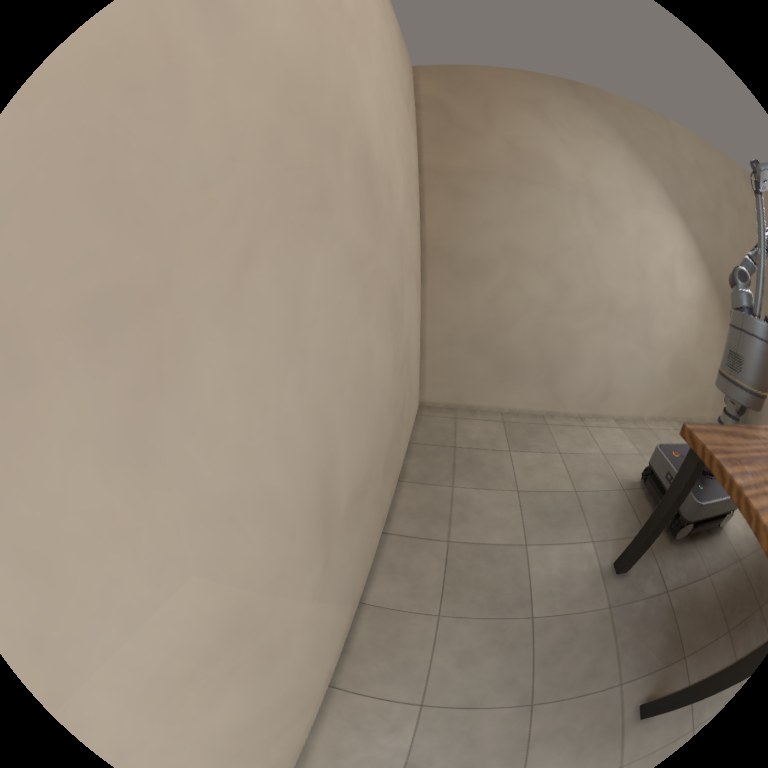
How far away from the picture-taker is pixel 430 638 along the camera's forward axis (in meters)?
0.684

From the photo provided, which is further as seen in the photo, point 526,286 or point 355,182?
point 526,286

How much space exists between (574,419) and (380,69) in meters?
2.488

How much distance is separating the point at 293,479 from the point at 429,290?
1.713m

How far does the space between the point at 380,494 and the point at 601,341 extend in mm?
1901

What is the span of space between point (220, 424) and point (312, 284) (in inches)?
10.50

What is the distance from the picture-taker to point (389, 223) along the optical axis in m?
0.875

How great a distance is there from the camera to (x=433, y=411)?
7.032 feet

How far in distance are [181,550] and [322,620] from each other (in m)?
0.529

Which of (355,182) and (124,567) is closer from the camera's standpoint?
(124,567)

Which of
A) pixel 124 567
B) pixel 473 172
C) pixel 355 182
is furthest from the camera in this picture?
pixel 473 172

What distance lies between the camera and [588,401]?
1.865 m

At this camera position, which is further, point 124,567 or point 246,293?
point 246,293

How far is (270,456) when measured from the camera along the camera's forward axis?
346 mm

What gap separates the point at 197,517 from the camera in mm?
214

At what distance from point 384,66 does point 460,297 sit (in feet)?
4.866

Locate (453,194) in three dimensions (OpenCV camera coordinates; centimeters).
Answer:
(45.9, -125.2, 154.0)

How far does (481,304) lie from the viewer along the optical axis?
1.808 m

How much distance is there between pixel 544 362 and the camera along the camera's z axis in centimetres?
185.0

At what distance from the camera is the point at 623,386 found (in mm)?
1729

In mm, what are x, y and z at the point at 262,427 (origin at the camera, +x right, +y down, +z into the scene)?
(-152, 54, 328)

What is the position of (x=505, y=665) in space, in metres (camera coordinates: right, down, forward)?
(0.403, 0.933, 0.538)

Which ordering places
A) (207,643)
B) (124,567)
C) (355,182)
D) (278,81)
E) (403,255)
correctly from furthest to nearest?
(403,255) > (355,182) > (278,81) > (207,643) > (124,567)
